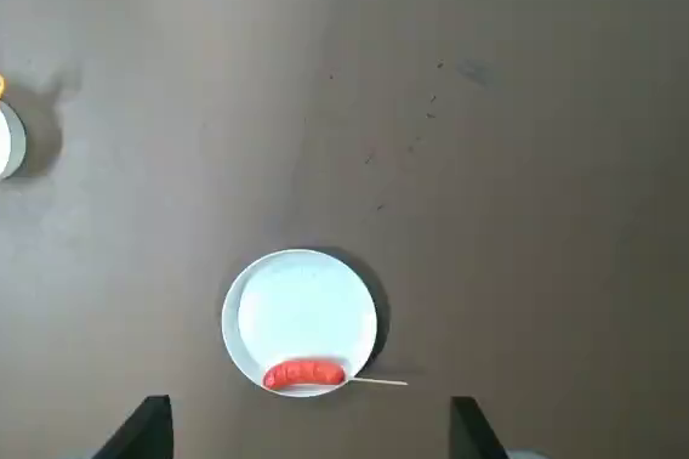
Please say distance from gripper finger tip until the plate at pixel column 296, row 304. Roughly is fine. Tell me briefly. Answer: The distance from the fingertips to the plate at pixel column 296, row 304 is 41 cm.
Am I to the right of the sausage, meaning I should slide left? (yes/no) Answer: yes
Would moving the gripper 80 cm in its pointing direction leave it still before the sausage? (yes/no) Answer: no
